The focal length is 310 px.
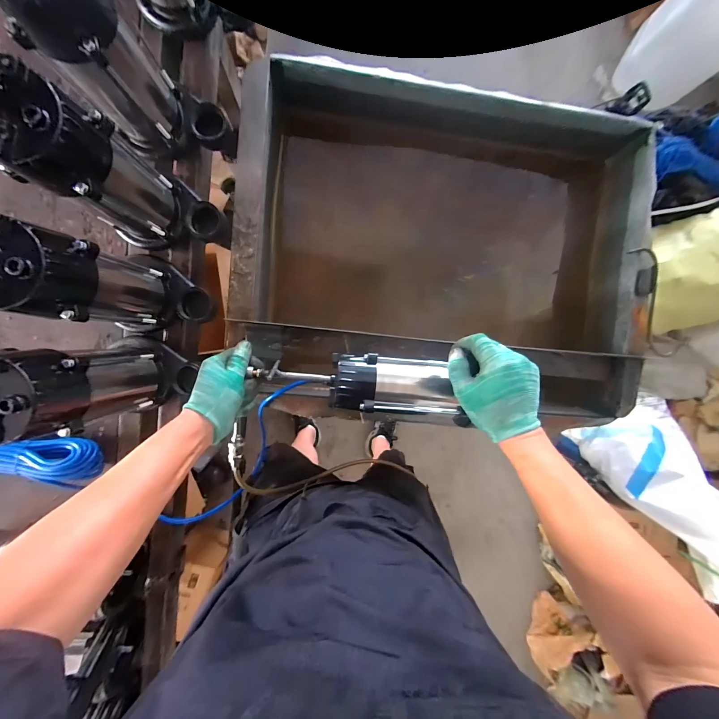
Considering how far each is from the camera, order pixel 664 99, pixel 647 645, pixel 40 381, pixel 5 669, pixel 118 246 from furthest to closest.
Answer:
1. pixel 664 99
2. pixel 118 246
3. pixel 40 381
4. pixel 647 645
5. pixel 5 669

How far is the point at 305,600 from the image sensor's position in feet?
0.862

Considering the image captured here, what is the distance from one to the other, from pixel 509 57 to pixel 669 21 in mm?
506

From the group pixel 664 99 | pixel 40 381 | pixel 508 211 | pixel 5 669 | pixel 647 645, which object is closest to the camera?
pixel 5 669

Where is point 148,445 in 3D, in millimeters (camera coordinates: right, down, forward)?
(-245, 99, 357)

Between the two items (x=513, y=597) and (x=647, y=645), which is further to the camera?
(x=513, y=597)

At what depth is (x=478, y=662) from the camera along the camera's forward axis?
22.4 cm

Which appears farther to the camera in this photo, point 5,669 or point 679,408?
point 679,408

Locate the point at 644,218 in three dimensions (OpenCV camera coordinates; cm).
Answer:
(53.1, -26.2, 57.5)

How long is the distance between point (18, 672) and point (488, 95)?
875mm

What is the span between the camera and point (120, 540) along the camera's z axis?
30.0 cm

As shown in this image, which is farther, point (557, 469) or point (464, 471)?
point (464, 471)

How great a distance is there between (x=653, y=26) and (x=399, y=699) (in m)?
1.963

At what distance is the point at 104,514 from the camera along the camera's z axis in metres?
0.297

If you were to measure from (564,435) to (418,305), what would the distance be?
99.2 centimetres

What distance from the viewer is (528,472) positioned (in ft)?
1.129

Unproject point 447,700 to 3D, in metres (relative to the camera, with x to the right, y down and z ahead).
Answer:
(0.056, 0.217, 0.196)

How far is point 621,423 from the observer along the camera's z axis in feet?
3.926

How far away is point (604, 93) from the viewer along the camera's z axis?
4.267 feet

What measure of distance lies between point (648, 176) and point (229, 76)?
81.3 cm

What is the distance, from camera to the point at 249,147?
0.499 m

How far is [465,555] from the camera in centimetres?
134.3

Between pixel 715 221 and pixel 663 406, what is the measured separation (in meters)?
0.659
